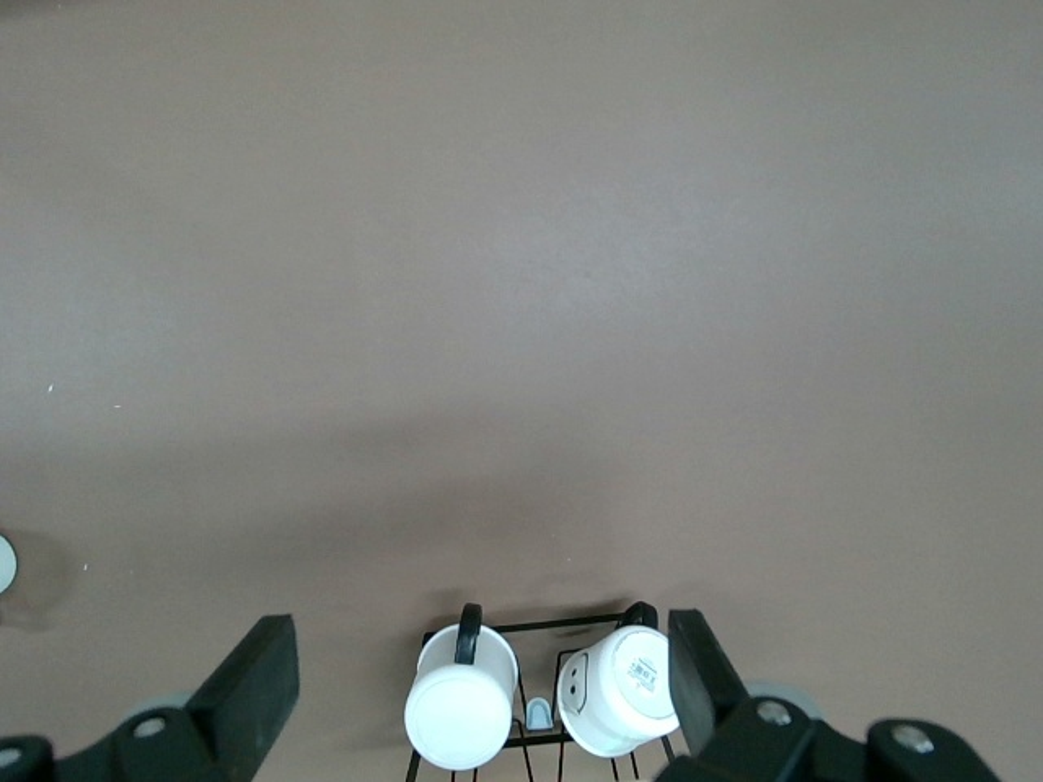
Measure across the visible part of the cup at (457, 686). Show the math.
Physical size ≈ 8.6 cm
Opposite edges: (416, 674), (511, 702)
Size in pixels = √((511 − 416)² + (702 − 674)²) = 99 px
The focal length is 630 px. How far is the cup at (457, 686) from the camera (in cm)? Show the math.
Distance = focal length × physical size / size in pixels = 630 × 8.6 / 99 = 54.7 cm
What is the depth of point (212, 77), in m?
0.578
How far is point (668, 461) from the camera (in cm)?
63.0
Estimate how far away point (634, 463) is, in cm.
63.0
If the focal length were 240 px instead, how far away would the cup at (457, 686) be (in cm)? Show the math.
Distance = focal length × physical size / size in pixels = 240 × 8.6 / 99 = 20.8 cm
